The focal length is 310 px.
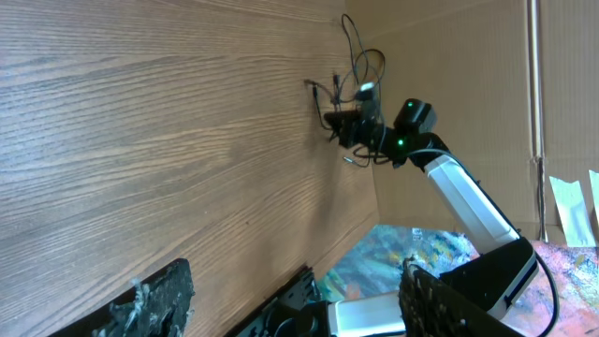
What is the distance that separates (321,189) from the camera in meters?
0.786

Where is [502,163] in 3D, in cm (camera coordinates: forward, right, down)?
(77.1, 51.5, -1.4)

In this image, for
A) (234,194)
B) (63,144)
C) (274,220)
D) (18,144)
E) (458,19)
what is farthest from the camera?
(458,19)

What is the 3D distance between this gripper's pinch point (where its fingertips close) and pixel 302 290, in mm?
637

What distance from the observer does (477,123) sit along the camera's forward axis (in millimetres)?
779

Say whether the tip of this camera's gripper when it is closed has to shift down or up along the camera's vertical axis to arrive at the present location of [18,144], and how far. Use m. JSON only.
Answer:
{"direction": "up", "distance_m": 0.061}

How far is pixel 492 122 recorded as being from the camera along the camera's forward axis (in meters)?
0.758

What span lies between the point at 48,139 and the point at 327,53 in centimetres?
65.3

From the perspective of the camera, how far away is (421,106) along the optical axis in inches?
24.05

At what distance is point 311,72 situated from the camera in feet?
2.503

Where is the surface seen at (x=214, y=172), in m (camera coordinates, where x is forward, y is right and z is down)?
(0.543, -0.153, 0.007)

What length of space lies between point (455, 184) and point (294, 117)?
1.225 ft

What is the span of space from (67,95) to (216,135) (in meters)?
0.222

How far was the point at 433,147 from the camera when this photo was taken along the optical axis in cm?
53.9

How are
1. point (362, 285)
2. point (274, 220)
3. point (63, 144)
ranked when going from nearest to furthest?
point (63, 144), point (274, 220), point (362, 285)

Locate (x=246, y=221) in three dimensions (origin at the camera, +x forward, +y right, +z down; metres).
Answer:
(0.595, -0.105, 0.103)

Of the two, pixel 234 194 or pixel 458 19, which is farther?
pixel 458 19

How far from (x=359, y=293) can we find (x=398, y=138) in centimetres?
83.5

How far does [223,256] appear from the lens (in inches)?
21.67

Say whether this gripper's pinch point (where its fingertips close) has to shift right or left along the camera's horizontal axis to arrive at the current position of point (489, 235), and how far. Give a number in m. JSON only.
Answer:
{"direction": "right", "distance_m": 0.275}

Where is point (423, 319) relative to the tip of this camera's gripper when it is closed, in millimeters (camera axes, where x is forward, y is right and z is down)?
(-15, 34, 6)

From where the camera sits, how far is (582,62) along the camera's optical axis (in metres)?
0.630

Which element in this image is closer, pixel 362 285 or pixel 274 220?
pixel 274 220

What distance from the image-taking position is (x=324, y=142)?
79.8 cm

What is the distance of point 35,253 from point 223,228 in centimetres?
26.3

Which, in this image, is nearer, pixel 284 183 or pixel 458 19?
pixel 284 183

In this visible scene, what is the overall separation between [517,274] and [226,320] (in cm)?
46.7
